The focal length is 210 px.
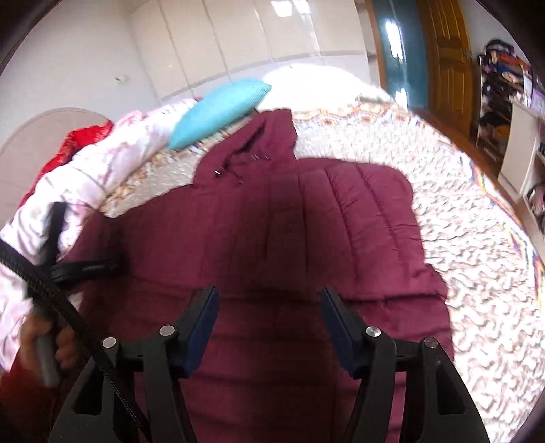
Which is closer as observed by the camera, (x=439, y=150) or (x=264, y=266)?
(x=264, y=266)

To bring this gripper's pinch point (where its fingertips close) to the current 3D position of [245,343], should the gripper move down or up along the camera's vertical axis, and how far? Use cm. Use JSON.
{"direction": "down", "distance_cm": 5.4}

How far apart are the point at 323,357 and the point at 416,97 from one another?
3.355 meters

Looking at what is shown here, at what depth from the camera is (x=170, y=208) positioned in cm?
34.2

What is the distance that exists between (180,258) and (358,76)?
2.075 m

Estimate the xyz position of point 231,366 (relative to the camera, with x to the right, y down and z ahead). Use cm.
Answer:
(-3.1, 10.9, 14.9)

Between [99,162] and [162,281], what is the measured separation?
0.677 m

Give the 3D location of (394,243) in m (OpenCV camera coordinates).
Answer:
(0.095, 0.006, 0.140)

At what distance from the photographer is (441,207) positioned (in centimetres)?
22.0

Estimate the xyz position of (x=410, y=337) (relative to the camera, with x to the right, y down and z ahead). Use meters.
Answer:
(0.110, 0.079, 0.122)

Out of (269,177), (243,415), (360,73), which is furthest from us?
(360,73)

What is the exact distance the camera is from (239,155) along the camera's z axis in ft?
1.210

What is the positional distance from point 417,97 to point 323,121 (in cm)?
283.1

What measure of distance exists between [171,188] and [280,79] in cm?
55.0

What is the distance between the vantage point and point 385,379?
45mm

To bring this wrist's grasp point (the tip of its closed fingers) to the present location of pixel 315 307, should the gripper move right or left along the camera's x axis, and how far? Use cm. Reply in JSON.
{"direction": "right", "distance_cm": 3.7}

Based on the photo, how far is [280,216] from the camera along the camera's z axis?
23.7 cm

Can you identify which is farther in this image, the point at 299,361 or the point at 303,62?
the point at 303,62

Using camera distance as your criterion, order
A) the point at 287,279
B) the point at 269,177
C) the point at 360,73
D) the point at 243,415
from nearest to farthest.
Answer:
1. the point at 243,415
2. the point at 287,279
3. the point at 269,177
4. the point at 360,73

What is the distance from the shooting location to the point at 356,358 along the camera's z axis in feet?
0.200

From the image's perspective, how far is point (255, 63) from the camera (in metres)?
1.416

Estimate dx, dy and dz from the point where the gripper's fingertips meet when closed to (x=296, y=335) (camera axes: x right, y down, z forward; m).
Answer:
(0.020, 0.044, 0.025)

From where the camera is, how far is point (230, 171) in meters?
0.357

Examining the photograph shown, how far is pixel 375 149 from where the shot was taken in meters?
0.361

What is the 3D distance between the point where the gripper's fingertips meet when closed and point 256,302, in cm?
6.1

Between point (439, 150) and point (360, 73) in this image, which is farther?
point (360, 73)

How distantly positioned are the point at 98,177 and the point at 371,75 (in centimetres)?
261.2
